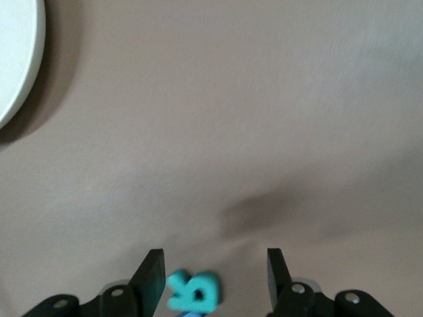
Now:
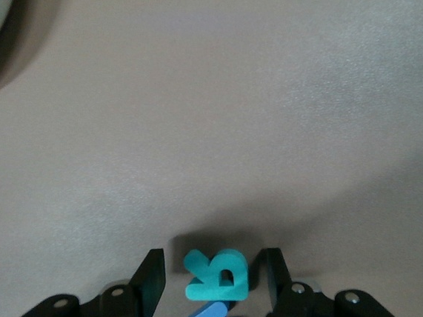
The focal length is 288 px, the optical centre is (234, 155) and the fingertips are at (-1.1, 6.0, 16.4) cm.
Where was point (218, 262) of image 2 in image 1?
[193, 284]
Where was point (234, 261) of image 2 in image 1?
[206, 283]
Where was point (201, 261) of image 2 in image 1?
[179, 282]
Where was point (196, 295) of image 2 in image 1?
[174, 306]
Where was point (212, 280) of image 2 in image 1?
[187, 297]
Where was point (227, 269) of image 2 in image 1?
[199, 289]
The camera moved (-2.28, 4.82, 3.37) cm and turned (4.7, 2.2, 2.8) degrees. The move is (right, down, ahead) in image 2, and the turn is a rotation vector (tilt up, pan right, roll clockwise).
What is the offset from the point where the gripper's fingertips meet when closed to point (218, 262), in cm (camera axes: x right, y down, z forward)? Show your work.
Match in image 1: (193, 284)
Lens distortion: small
With the camera's turn undone = (193, 284) rotated by (-4.7, -2.2, -2.8) degrees = (187, 317)
Disparity in y = 317 − 262 = 55 px
Pixels from centre = 317 − 155 = 162 px
Depth = (focal length × move down − pixels from centre × move ahead) ÷ disparity = (288 × 4.82 − 162 × 3.37) ÷ 55 = (1388.16 − 545.94) ÷ 55 = 842.22 ÷ 55 = 15.3 cm
Right of the camera = (x − centre x) × depth ÷ focal length = (218 − 234) × 15.3 ÷ 288 = -0.9 cm
Down from the camera = (y − centre y) × depth ÷ focal length = (262 − 155) × 15.3 ÷ 288 = 5.7 cm
Offset = (right, down, depth) − fingertips = (-0.9, 5.7, 15.3) − (-1.1, 6.0, 16.4) = (0.2, -0.3, -1.1) cm
Would closing now pinch that exact spot? yes
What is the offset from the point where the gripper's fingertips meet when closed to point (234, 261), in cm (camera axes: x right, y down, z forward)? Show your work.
Match in image 1: (206, 283)
Lens distortion: small
With the camera's turn undone = (206, 283) rotated by (-4.7, -2.2, -2.8) degrees = (201, 315)
Disparity in y = 315 − 261 = 54 px
Pixels from centre = 315 − 155 = 160 px
Depth = (focal length × move down − pixels from centre × move ahead) ÷ disparity = (288 × 4.82 − 160 × 3.37) ÷ 54 = (1388.16 − 539.2) ÷ 54 = 848.96 ÷ 54 = 15.7 cm
Right of the camera = (x − centre x) × depth ÷ focal length = (234 − 234) × 15.7 ÷ 288 = 0.0 cm
Down from the camera = (y − centre y) × depth ÷ focal length = (261 − 155) × 15.7 ÷ 288 = 5.8 cm
Offset = (right, down, depth) − fingertips = (0.0, 5.8, 15.7) − (-1.1, 6.0, 16.4) = (1.1, -0.2, -0.7) cm
Would closing now pinch that exact spot? yes
